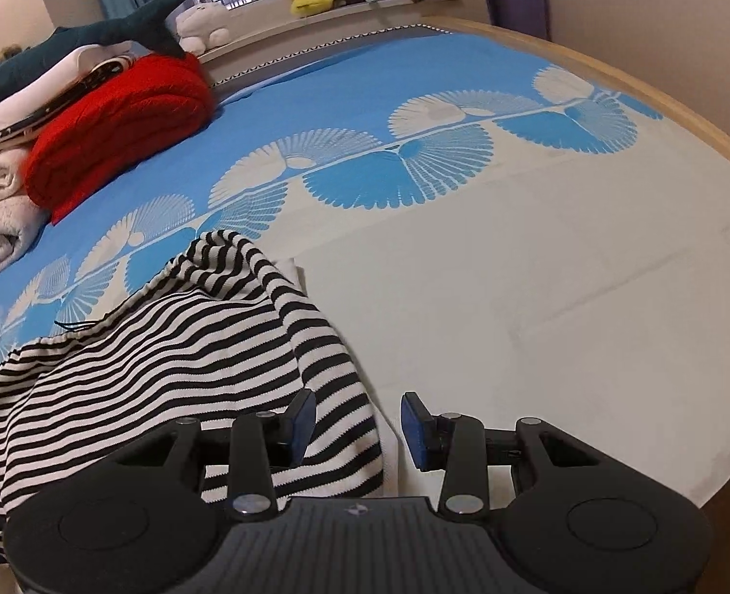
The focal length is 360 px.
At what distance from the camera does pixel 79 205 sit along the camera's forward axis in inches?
29.36

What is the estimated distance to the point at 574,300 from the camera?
0.269 m

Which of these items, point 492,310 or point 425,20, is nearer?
point 492,310

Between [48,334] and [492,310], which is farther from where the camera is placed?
[48,334]

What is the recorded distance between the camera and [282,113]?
0.699 metres

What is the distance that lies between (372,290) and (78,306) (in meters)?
0.469

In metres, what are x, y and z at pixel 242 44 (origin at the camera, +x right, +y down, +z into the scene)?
(-0.439, -0.929, 1.036)

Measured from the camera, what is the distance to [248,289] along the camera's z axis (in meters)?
0.318

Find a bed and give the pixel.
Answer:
(532, 289)

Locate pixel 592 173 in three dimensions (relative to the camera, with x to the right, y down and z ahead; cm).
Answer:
(28.4, -15.7, 37.0)

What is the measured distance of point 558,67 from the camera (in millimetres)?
597

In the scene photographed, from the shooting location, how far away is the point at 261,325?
0.964ft

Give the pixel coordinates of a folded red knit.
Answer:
(121,130)

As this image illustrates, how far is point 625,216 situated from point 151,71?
3.407 ft

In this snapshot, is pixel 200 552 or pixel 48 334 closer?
pixel 200 552

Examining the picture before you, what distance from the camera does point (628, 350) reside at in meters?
0.228

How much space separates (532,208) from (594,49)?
1.018 meters

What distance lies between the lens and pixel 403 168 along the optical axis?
447mm

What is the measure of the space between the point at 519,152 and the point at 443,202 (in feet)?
0.509
